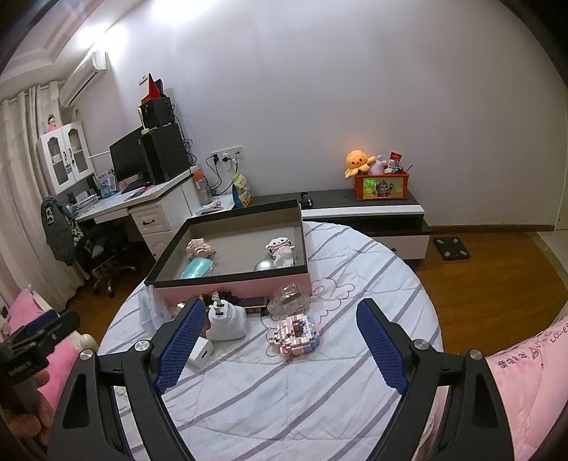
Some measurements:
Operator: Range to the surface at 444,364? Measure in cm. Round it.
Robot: 5 centimeters
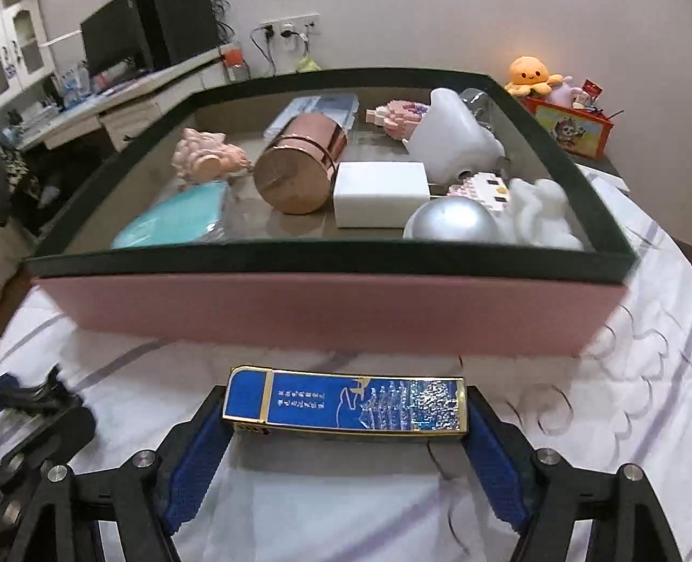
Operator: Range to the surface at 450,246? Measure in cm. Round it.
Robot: 9 centimeters
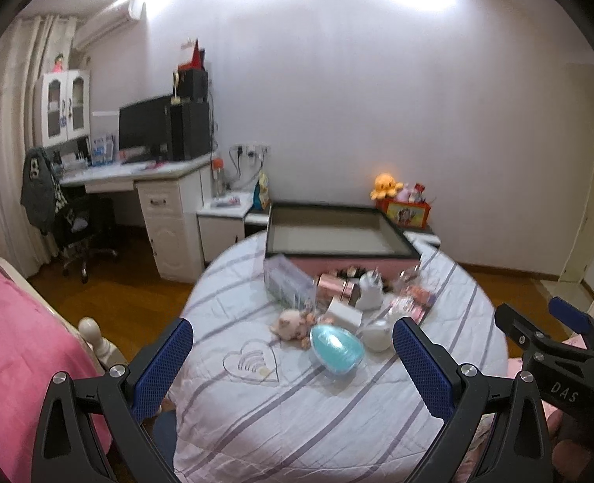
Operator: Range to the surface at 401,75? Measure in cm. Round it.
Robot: 117 centimeters
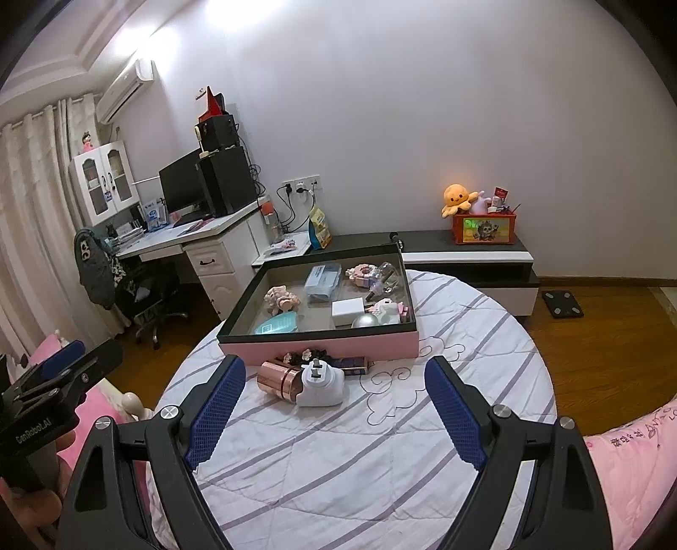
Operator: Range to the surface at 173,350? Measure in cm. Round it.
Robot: 160 centimeters
